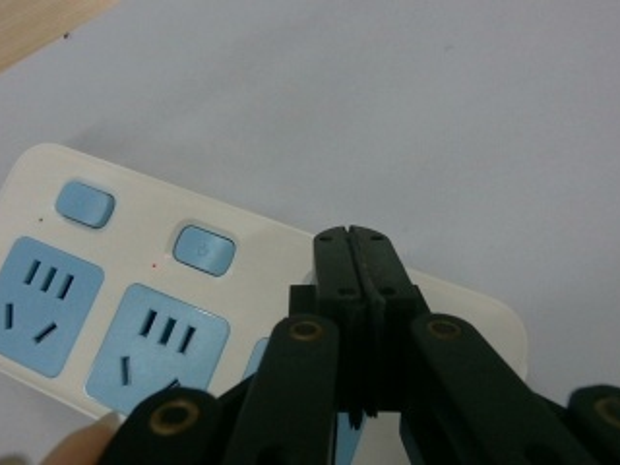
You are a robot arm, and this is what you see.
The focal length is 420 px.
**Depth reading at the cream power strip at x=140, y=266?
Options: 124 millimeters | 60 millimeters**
124 millimeters

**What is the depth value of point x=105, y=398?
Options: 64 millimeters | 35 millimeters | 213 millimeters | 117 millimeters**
117 millimeters

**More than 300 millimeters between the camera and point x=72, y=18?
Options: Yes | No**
No

